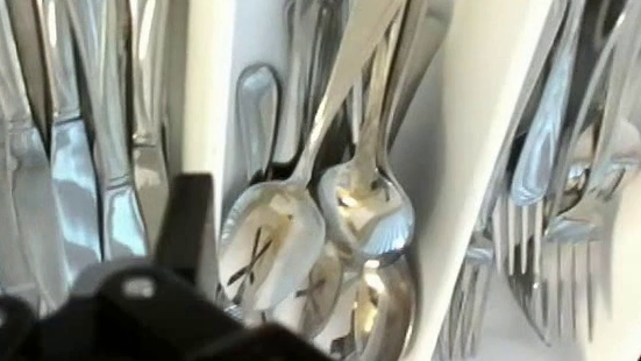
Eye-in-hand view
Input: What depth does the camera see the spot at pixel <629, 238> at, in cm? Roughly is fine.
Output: 35 cm
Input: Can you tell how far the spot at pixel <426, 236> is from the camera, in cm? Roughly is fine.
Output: 32 cm
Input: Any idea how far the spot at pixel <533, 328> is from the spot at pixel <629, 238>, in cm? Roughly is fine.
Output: 7 cm
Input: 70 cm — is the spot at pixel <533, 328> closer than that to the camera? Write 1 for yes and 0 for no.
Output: 1
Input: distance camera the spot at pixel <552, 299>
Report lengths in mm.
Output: 384 mm
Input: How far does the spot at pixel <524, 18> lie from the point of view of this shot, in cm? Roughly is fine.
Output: 25 cm
